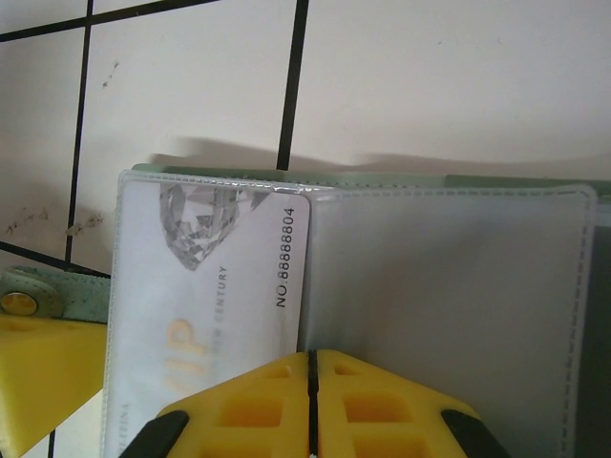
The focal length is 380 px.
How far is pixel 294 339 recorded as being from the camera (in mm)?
92

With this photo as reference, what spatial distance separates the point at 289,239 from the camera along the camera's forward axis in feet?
0.301

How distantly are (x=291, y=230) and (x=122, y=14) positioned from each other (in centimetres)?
11.6

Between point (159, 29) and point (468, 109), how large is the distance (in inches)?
4.27

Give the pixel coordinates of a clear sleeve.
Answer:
(449, 305)

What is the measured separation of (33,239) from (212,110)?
11.4 cm

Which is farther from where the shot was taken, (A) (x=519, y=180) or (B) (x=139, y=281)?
(B) (x=139, y=281)

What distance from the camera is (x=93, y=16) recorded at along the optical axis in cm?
14.9

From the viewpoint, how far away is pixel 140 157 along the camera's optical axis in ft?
0.443

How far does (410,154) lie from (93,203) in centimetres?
12.4

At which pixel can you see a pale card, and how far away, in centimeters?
(215, 286), 9.8 centimeters

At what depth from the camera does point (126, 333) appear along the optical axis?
108mm

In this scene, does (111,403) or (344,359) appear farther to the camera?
(111,403)

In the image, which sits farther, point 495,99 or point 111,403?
point 111,403

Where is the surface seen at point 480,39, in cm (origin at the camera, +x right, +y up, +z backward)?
(3.9, 4.3, -8.3)

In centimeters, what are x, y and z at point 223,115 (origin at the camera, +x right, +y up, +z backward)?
(-2.5, 3.6, -11.7)

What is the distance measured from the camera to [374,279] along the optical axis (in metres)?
0.086

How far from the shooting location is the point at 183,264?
0.101 metres

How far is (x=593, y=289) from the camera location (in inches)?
2.80
